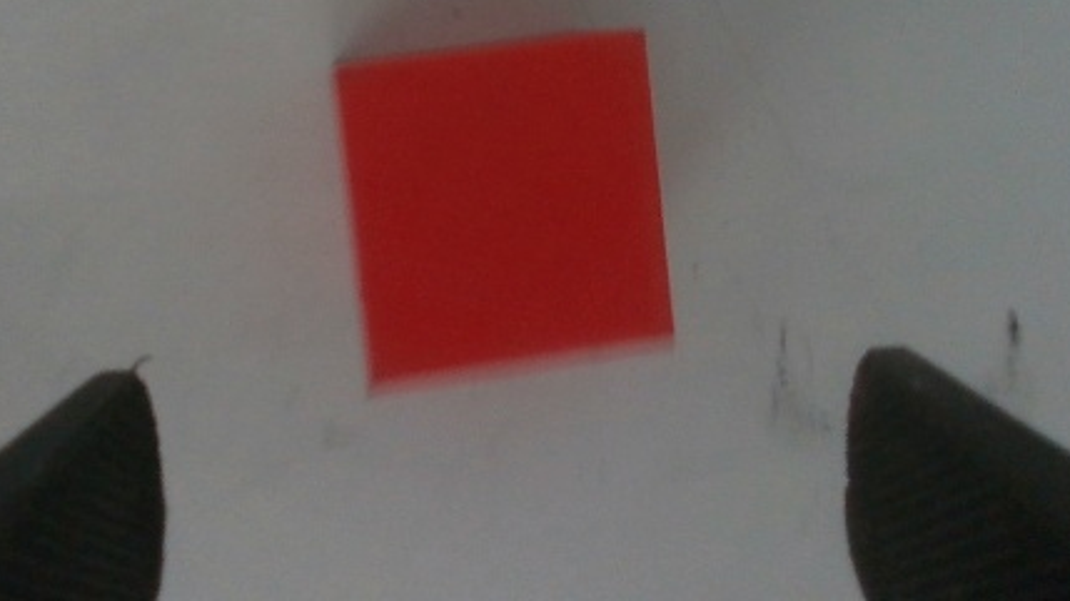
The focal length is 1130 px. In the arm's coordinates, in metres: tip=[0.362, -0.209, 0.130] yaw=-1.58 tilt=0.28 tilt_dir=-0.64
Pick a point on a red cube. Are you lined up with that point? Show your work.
Red cube: at (505, 203)
Where the gripper would land: (431, 300)
Gap right in the picture ~ 0.012 m
Gap up in the picture ~ 0.015 m
Picture right, in the arm's axes = (cos(yaw), sin(yaw)) = (cos(-1.58), sin(-1.58)) = (-0.009, -1.000)
Picture up, in the arm's axes = (-sin(yaw), cos(yaw)) = (1.000, -0.009)
Move = gap right * picture right + gap up * picture up = 0.012 * (-0.009, -1.000) + 0.015 * (1.000, -0.009) = (0.015, -0.012) m
Target = tip + move = (0.362, -0.209) + (0.015, -0.012) = (0.377, -0.221) m
Distance to move = sqrt(0.015**2 + (-0.012)**2) = 0.019 m
Lined up (within 0.02 m)? 0.019 < 0.02, so yes
